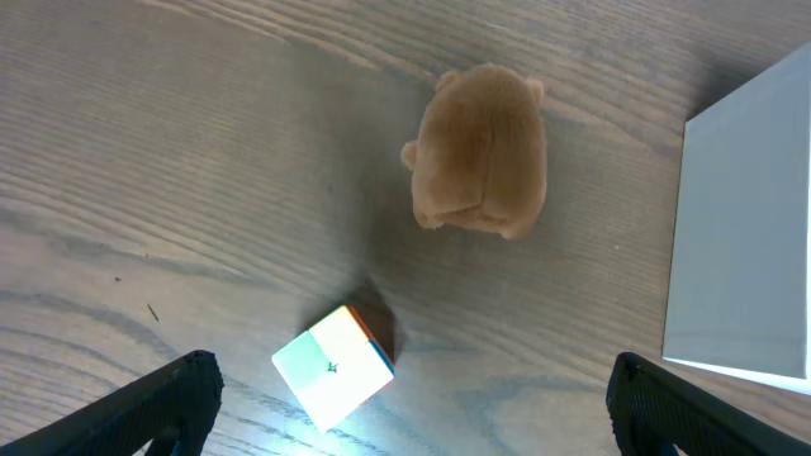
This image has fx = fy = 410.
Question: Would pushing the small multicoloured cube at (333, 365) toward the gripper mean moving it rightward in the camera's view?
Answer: yes

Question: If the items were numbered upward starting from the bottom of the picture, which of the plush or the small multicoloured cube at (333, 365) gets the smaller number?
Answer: the small multicoloured cube

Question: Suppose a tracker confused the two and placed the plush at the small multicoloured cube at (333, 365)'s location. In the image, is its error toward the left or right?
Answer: left

